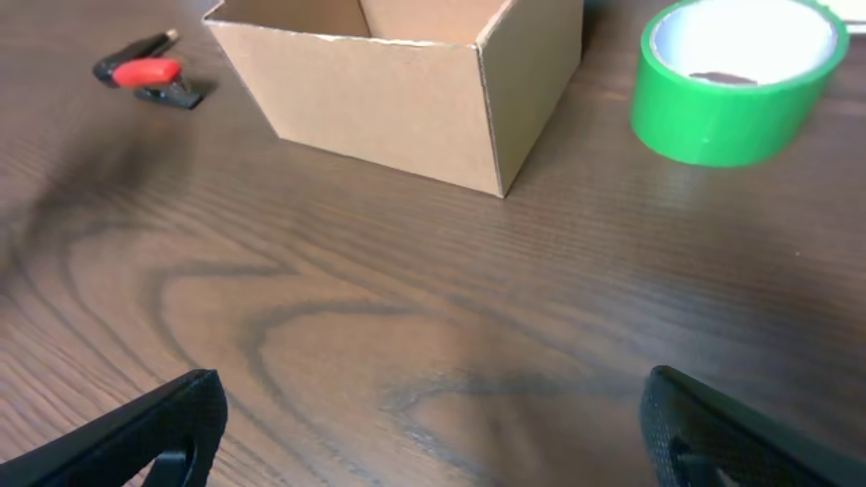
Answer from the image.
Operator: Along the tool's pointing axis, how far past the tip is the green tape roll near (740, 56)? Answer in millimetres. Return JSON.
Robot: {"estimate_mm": 212}
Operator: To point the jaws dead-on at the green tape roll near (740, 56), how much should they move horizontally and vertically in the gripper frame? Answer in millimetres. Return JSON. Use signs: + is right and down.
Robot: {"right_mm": 185, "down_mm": -64}
